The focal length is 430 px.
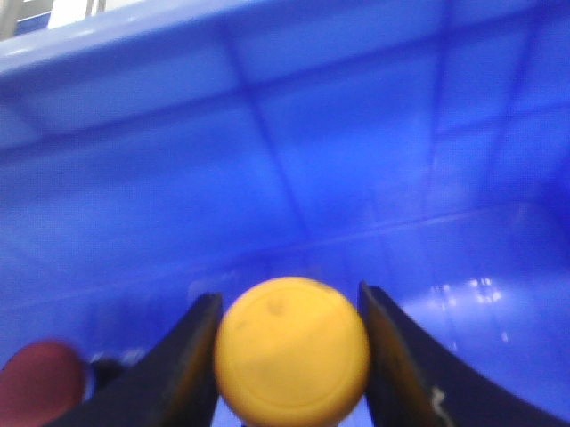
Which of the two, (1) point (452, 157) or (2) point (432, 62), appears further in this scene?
(1) point (452, 157)

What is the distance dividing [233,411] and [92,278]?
0.589 ft

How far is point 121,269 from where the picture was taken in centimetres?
23.9

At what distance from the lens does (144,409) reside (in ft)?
0.218

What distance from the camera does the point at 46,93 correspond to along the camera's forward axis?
13.6cm

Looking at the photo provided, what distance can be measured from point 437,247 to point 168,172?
0.142m

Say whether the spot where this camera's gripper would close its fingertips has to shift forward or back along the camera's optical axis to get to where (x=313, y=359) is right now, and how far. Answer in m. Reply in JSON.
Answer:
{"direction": "back", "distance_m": 0.023}

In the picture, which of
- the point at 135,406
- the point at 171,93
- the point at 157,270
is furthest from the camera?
the point at 157,270

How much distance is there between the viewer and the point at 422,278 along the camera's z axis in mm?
223

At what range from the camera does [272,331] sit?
98mm

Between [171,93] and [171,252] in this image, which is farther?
[171,252]

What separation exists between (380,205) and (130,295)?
151mm

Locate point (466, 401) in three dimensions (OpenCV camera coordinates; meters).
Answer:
(0.027, 0.030, 0.067)

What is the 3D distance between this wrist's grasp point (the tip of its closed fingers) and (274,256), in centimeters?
12.6

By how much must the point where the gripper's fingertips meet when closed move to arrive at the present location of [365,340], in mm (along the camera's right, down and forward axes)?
(17, -1, -18)

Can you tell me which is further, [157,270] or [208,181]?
[157,270]

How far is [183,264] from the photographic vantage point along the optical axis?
0.796ft

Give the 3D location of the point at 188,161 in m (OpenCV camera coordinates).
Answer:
(-0.039, -0.017, 0.170)

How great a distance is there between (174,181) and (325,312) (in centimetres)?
10.2

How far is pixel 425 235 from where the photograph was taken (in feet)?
0.764

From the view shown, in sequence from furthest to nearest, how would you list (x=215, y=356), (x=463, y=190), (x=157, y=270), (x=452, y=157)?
(x=157, y=270) > (x=463, y=190) > (x=452, y=157) > (x=215, y=356)

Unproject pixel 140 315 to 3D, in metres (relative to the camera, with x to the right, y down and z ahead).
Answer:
(-0.083, 0.062, 0.246)

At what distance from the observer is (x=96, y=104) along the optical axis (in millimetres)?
142

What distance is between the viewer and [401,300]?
0.221 meters

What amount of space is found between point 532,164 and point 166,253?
18.2 cm

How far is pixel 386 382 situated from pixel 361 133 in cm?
10.2

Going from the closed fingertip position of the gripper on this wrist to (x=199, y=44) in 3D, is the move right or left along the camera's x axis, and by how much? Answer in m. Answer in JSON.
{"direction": "left", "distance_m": 0.027}
